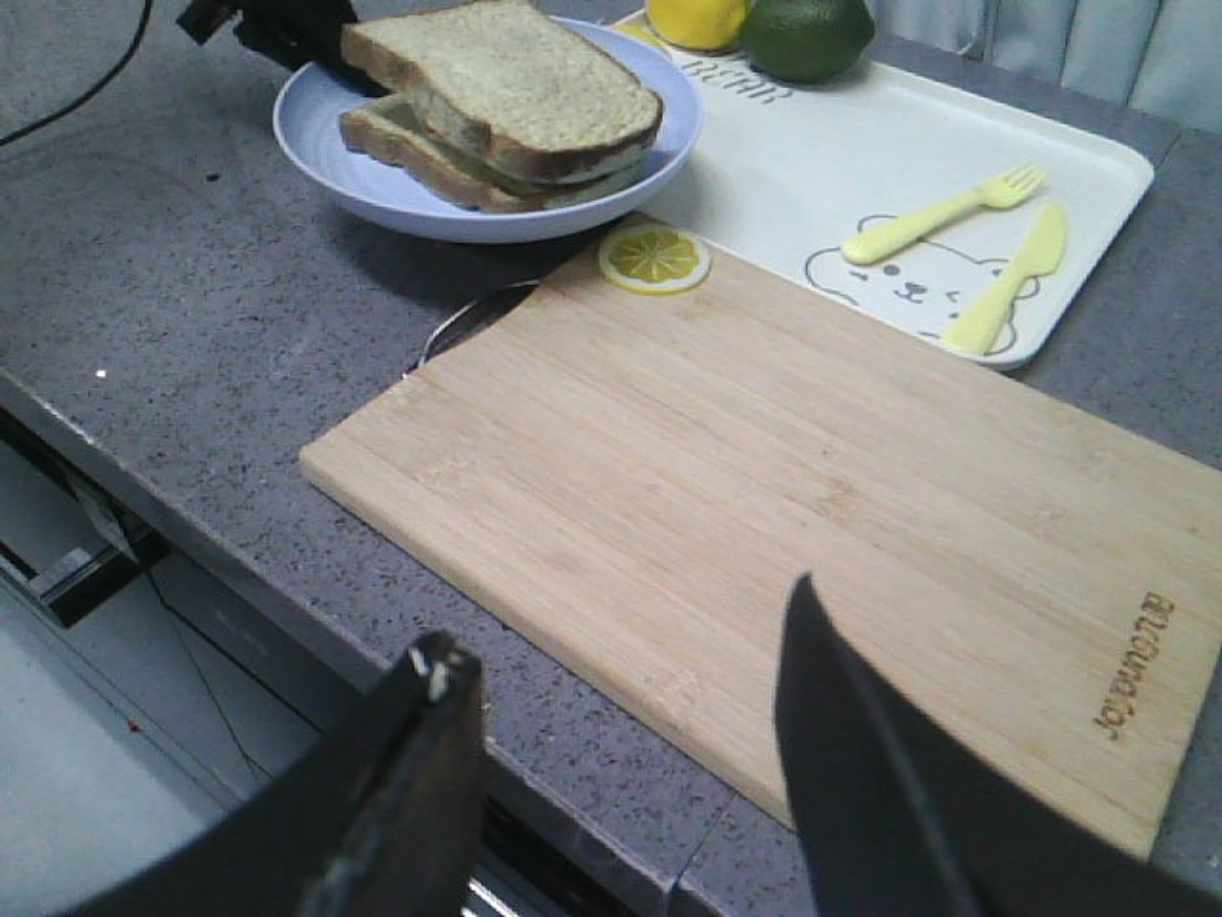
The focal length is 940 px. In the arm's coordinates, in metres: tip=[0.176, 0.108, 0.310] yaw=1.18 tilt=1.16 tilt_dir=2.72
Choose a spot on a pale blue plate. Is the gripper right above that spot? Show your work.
Pale blue plate: at (379, 191)
Where the gripper would land: below the picture
Offset right in the picture ≈ -0.115 m
Offset up in the picture ≈ 0.384 m
Picture right, in the arm's axes = (cos(yaw), sin(yaw)) = (cos(1.18), sin(1.18)) = (0.381, 0.925)
Picture up, in the arm's axes = (-sin(yaw), cos(yaw)) = (-0.925, 0.381)
Move = offset right × picture right + offset up × picture up = -0.115 × (0.381, 0.925) + 0.384 × (-0.925, 0.381) = (-0.399, 0.040) m
New position = tip + move = (0.176, 0.108) + (-0.399, 0.040) = (-0.223, 0.148) m
Distance to move = √((-0.399)² + 0.040²) = 0.401 m
Lined up (within 0.02 m)? 0.401 ≥ 0.02, so no
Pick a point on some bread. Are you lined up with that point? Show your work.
Bread: at (506, 85)
Where the gripper would land: below the picture
Offset right in the picture ≈ -0.047 m
Offset up in the picture ≈ 0.403 m
Picture right, in the arm's axes = (cos(yaw), sin(yaw)) = (cos(1.18), sin(1.18)) = (0.381, 0.925)
Picture up, in the arm's axes = (-sin(yaw), cos(yaw)) = (-0.925, 0.381)
Move = offset right × picture right + offset up × picture up = -0.047 × (0.381, 0.925) + 0.403 × (-0.925, 0.381) = (-0.391, 0.110) m
New position = tip + move = (0.176, 0.108) + (-0.391, 0.110) = (-0.215, 0.218) m
Distance to move = √((-0.391)² + 0.110²) = 0.406 m
Lined up (within 0.02 m)? 0.406 ≥ 0.02, so no
